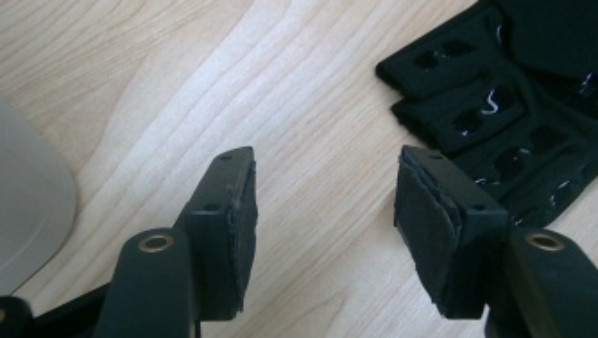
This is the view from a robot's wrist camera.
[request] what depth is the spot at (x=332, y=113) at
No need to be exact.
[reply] Roughly 17 cm.
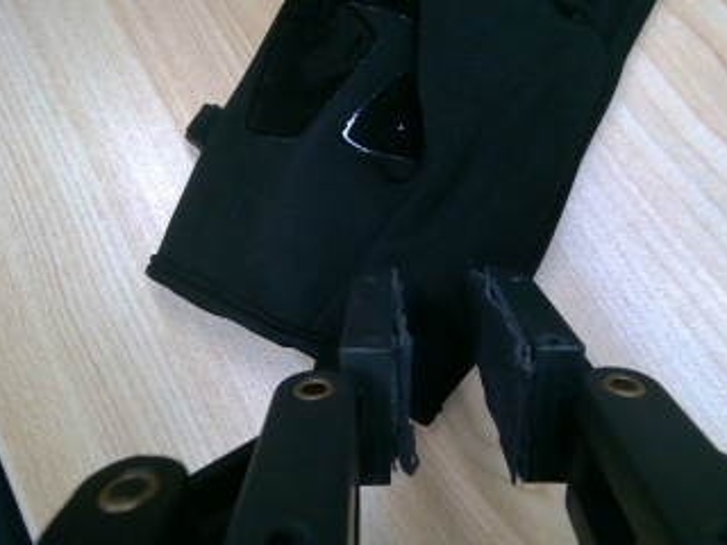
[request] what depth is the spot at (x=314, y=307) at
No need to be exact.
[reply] Roughly 12 cm.
